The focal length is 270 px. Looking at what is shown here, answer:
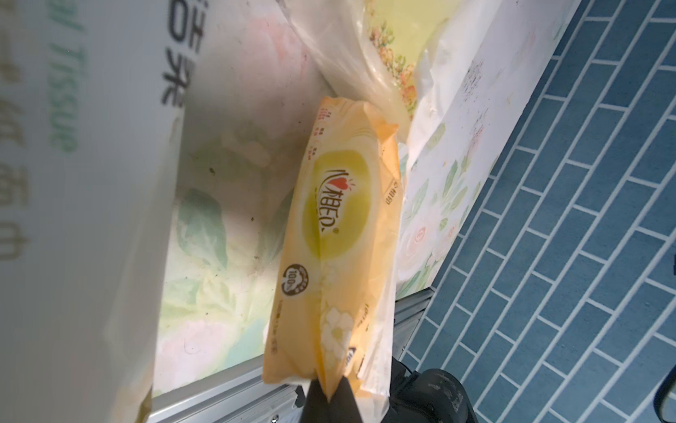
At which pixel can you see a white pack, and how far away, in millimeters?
(54,176), 48 millimeters

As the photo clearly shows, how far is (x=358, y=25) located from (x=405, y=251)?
0.990ft

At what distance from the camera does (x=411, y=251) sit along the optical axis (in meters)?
0.38

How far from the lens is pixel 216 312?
0.16m

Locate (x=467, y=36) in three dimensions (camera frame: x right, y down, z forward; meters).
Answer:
(0.060, -0.076, 0.134)

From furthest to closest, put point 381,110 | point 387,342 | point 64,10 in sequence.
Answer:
1. point 381,110
2. point 387,342
3. point 64,10

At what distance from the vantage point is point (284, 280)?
9.2 centimetres

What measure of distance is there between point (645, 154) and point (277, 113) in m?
0.60

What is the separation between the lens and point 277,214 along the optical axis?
0.16 metres

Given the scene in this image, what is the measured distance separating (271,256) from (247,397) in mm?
134

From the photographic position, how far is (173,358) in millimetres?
150

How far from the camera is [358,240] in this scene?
9.3cm

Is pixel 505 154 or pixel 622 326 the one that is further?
pixel 505 154

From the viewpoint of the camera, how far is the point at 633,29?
46.3 cm

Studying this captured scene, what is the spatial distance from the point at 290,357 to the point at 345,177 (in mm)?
60

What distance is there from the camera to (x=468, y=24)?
129mm

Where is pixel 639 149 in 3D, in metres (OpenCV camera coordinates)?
(0.475, -0.090, 0.452)

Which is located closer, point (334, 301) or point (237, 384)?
point (334, 301)
